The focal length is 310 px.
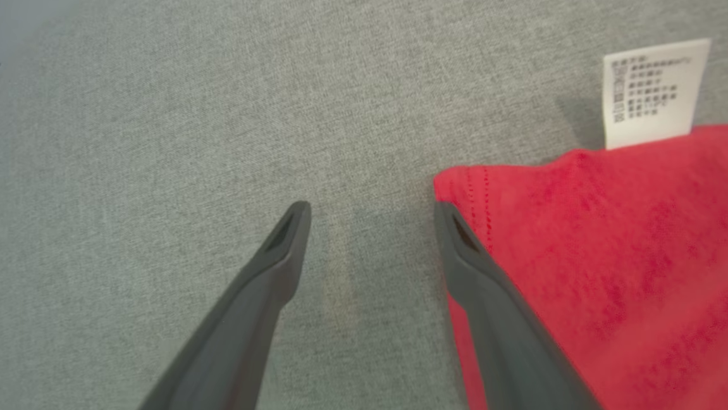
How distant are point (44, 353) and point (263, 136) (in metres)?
0.166

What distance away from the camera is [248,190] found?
0.444 ft

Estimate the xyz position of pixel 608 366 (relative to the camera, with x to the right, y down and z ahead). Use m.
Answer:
(0.078, 0.052, 0.097)

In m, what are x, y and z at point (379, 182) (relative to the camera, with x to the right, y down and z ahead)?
(0.007, -0.009, 0.125)

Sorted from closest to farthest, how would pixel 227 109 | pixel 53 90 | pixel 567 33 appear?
pixel 567 33
pixel 227 109
pixel 53 90

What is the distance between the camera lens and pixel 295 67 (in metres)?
0.138

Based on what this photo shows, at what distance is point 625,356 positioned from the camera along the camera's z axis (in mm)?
96

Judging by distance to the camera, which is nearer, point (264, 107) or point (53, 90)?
point (264, 107)

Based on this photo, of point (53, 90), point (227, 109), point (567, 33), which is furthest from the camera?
point (53, 90)

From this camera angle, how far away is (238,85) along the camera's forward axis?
0.142 meters

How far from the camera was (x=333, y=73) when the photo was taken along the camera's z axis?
134 mm

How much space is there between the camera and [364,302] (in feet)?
0.400

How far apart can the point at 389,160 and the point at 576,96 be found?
0.076m

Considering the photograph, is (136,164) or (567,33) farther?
(136,164)

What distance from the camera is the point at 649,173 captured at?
0.330 feet

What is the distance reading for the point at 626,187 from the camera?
102 mm

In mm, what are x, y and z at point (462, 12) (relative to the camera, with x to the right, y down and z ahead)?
(42, -82, 127)

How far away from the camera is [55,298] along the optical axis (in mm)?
154

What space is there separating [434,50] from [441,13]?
0.018 meters

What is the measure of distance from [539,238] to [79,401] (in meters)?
0.224

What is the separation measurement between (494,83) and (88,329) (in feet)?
0.723

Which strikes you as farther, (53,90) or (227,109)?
(53,90)

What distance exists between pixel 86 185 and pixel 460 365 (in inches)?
7.75
